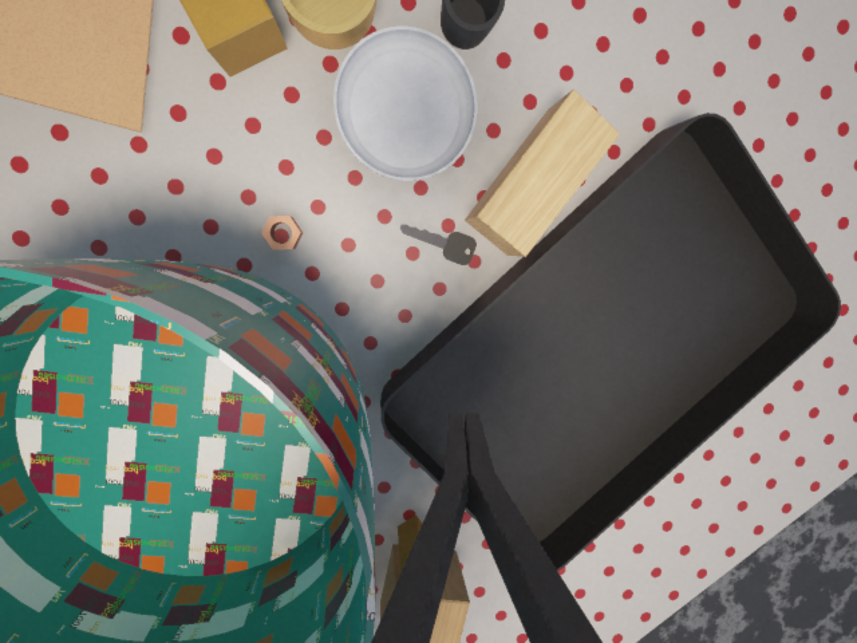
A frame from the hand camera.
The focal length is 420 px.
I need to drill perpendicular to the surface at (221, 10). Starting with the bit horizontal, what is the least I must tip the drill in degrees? 90
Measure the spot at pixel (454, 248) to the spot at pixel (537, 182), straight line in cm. 6
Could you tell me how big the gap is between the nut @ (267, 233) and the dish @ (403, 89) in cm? 5
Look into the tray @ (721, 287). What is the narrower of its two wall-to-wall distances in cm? 17
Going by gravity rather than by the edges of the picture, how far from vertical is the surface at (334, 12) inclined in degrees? 90
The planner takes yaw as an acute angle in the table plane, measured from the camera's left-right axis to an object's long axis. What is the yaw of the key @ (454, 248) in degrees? 20
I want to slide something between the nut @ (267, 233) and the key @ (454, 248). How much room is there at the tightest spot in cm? 6
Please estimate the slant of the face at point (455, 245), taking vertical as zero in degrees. 89
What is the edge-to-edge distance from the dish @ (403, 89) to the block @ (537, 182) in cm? 3
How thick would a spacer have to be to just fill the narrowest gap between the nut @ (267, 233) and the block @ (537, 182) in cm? 10
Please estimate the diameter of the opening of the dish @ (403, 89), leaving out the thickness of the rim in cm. 8
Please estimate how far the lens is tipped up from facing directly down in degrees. 12
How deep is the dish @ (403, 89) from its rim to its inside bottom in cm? 1
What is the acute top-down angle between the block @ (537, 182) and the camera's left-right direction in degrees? 52
